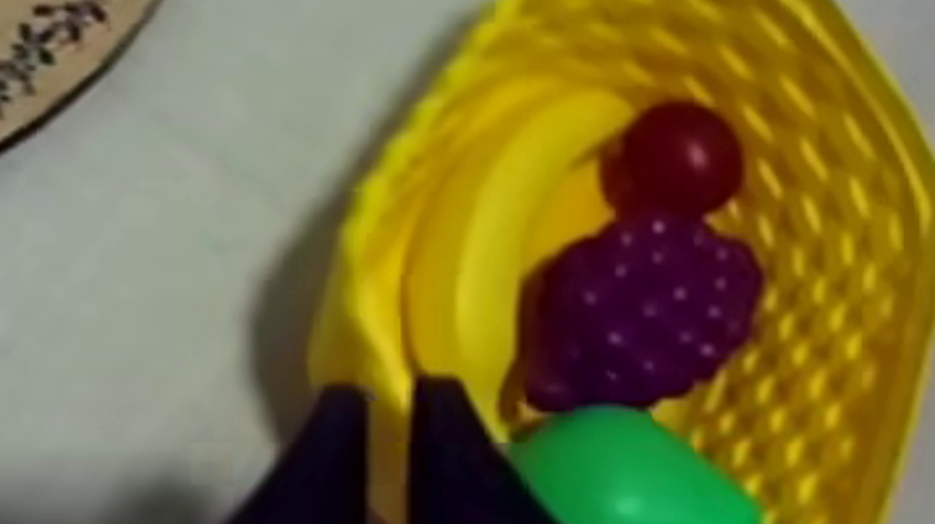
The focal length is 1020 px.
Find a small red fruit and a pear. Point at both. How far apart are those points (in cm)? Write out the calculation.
Small red fruit: pixel (679, 155), depth ≈ 36.0 cm
Pear: pixel (648, 499), depth ≈ 27.7 cm
Gap across the image ≈ 10.4 cm
Depth gap = 36.0 − 27.7 = 8.3 cm
Distance = √(gap across the image² + depth gap²) = √(10.4² + 8.3²) = 13.3 cm
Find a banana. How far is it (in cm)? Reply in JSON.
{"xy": [504, 213], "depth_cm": 35.8}
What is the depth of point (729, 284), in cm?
34.1
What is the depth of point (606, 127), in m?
0.39
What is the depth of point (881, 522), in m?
0.26
